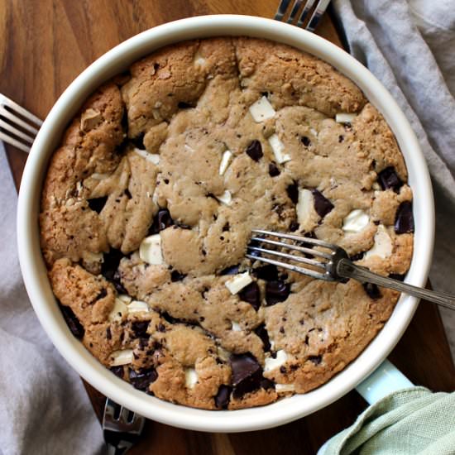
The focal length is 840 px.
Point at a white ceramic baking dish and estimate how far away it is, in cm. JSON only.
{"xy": [44, 287], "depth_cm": 45.5}
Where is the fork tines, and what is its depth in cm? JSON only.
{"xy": [296, 246], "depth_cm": 43.8}
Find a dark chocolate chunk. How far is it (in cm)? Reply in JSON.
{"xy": [245, 374], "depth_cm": 45.8}
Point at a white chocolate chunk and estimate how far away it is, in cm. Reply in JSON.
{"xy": [306, 210], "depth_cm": 46.0}
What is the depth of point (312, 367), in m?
0.456
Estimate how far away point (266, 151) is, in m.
0.457
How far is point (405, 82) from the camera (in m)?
0.501
